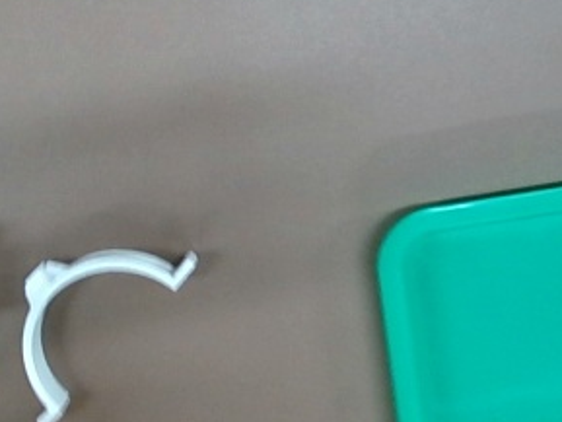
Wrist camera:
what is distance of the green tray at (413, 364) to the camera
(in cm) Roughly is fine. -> 48 cm or so.
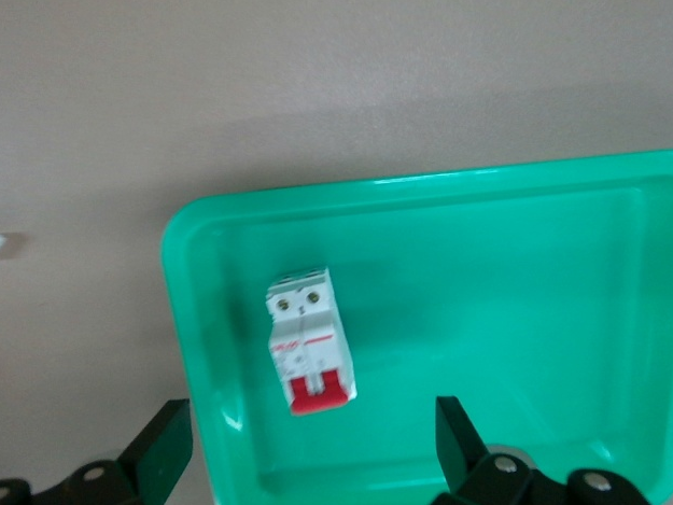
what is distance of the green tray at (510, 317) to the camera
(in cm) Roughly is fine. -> 29 cm or so.
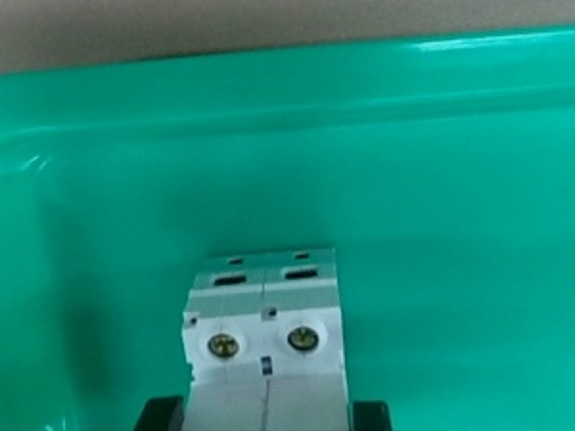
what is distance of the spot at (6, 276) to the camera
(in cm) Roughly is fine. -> 20 cm or so.
